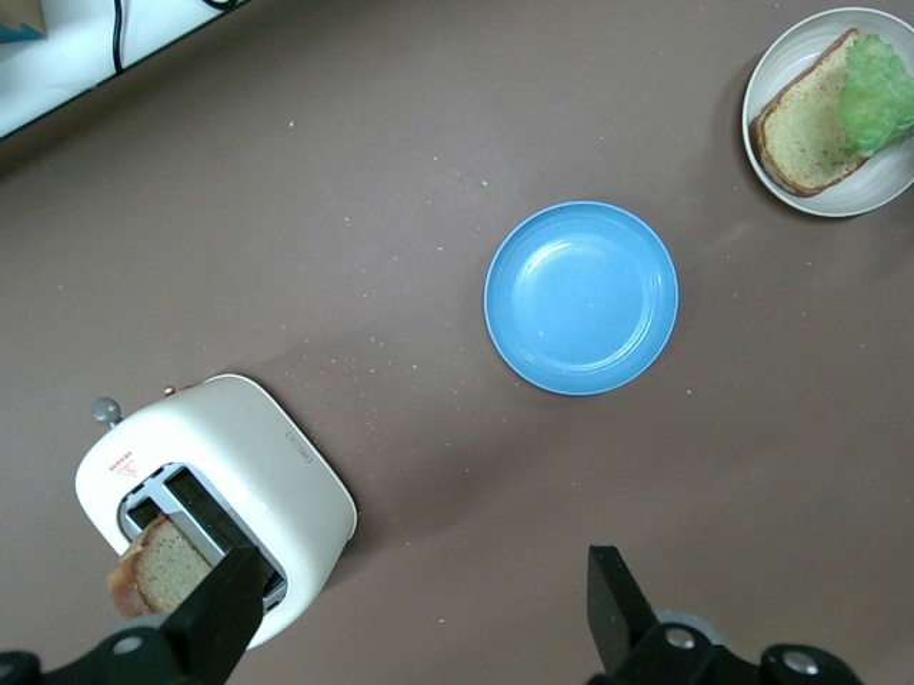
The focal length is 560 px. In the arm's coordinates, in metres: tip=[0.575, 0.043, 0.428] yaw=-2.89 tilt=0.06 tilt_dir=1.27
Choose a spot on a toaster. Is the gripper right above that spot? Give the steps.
Toaster: pixel (293, 478)
Spot straight below the gripper: (464, 351)
Offset right in the image: about -0.161 m
Offset up in the image: about -0.104 m
Image right, in the arm's axes = (cos(yaw), sin(yaw)) = (cos(-2.89), sin(-2.89)) = (-0.969, -0.249)
Image up, in the arm's axes = (-sin(yaw), cos(yaw)) = (0.249, -0.969)
Move = offset right * image right + offset up * image up = -0.161 * (-0.969, -0.249) + (-0.104) * (0.249, -0.969) = (0.130, 0.141) m
New position = tip + move = (0.575, 0.043) + (0.130, 0.141) = (0.705, 0.184) m
Length of the move = sqrt(0.130^2 + 0.141^2) = 0.192 m
Lined up (within 0.02 m)? 0.192 >= 0.02, so no
